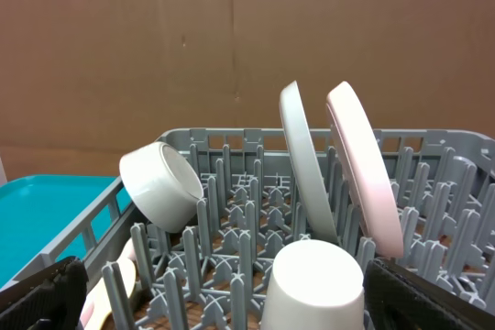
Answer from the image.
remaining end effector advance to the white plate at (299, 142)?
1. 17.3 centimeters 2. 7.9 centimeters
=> 1
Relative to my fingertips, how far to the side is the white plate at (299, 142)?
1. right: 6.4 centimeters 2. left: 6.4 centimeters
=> 1
